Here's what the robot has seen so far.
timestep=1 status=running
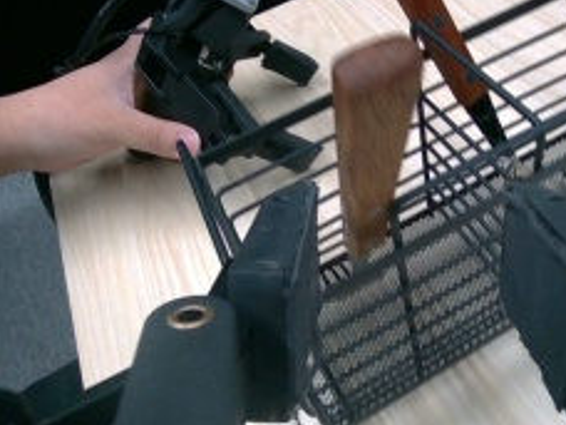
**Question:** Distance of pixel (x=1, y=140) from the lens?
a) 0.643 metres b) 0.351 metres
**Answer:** b

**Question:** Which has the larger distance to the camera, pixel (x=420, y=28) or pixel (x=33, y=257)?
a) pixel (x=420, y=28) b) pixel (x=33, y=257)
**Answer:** b

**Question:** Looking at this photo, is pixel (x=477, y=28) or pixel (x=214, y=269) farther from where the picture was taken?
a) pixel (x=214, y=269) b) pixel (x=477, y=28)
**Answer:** a

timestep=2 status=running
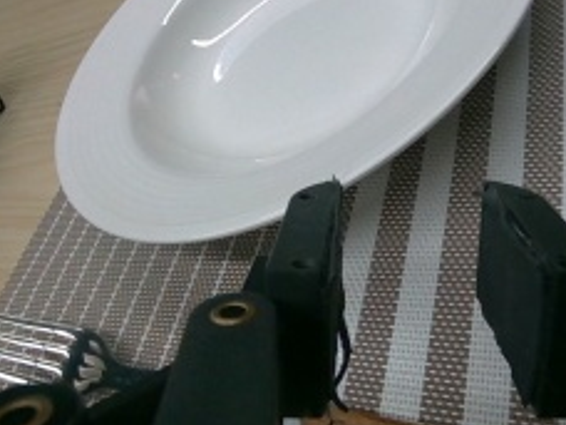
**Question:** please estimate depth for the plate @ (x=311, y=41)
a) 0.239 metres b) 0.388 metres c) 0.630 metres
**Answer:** a

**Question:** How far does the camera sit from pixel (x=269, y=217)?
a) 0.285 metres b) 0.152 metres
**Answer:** b

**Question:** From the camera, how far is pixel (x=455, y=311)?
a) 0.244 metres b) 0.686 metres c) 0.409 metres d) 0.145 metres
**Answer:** d

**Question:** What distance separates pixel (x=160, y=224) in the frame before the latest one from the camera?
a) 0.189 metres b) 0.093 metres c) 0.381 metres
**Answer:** c

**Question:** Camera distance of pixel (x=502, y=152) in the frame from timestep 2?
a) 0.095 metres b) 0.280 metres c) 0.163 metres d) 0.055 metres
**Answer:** c

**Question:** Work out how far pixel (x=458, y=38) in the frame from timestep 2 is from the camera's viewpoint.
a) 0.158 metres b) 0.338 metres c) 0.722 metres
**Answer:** a

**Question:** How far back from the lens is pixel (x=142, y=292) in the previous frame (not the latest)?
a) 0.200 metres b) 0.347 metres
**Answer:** b

